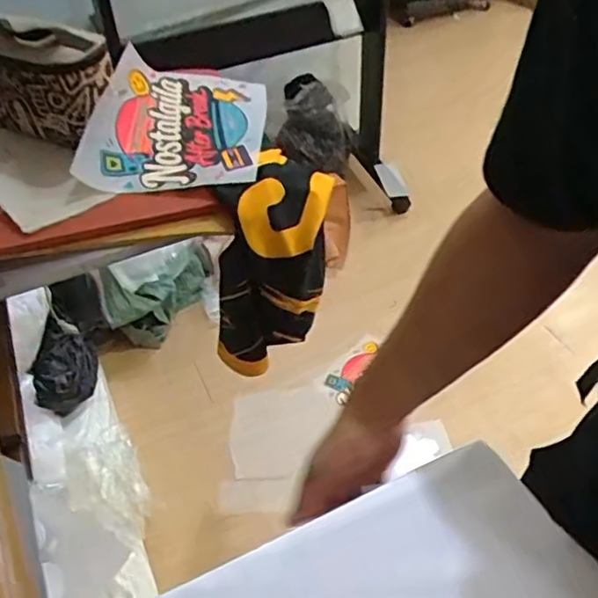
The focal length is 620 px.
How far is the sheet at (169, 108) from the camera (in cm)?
84.1
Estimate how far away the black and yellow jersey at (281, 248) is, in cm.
83.3
